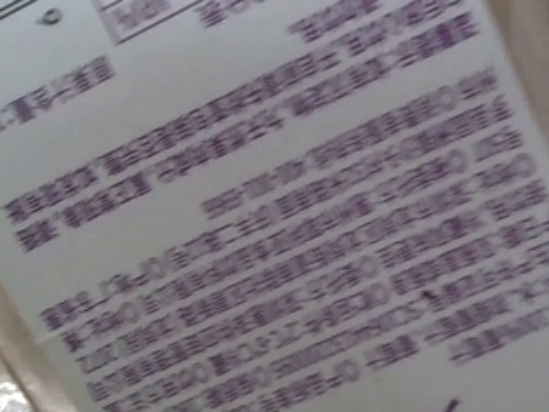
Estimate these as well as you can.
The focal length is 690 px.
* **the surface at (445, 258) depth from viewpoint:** 6.3 cm
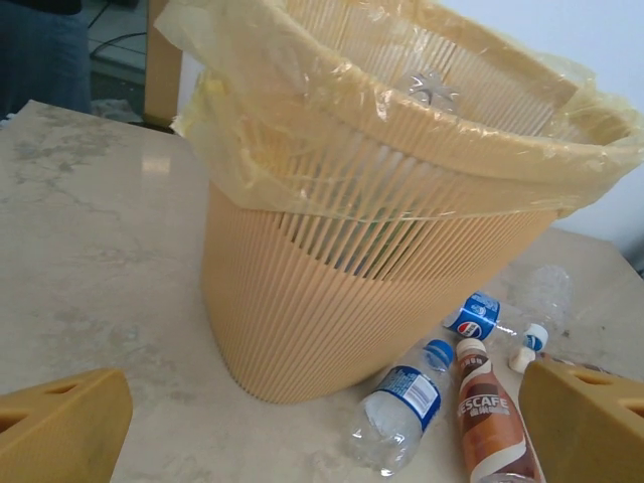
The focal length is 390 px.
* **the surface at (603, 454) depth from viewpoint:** 6.7 cm
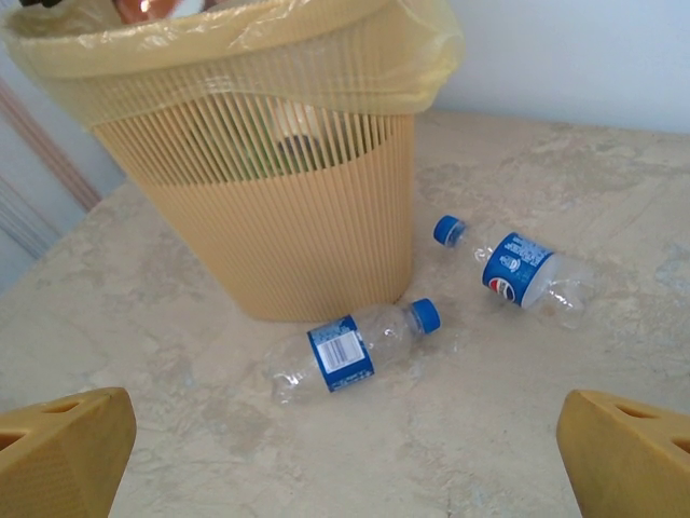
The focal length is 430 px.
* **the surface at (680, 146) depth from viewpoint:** 49.4 cm
